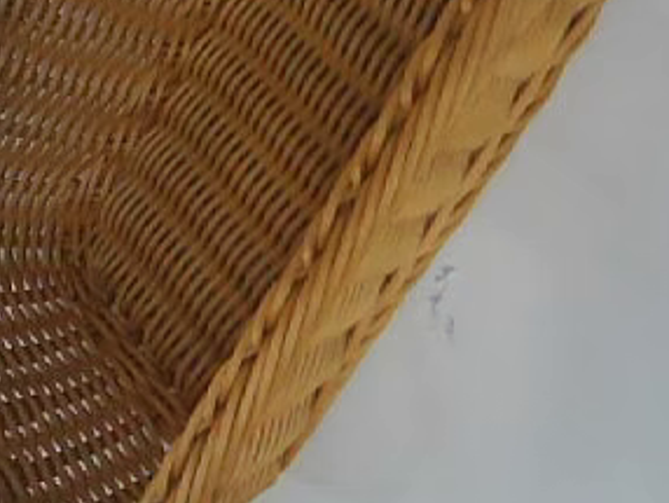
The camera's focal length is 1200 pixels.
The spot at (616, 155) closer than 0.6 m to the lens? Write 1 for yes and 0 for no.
1
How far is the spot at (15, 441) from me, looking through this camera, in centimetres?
Maybe 39.3 cm.
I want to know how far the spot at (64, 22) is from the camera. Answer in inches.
16.5 in.
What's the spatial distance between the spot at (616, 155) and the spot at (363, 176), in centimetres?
Estimated: 8.9 cm.
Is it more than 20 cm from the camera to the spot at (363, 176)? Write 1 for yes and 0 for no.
1
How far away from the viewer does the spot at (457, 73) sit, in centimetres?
Maybe 26.8 cm.
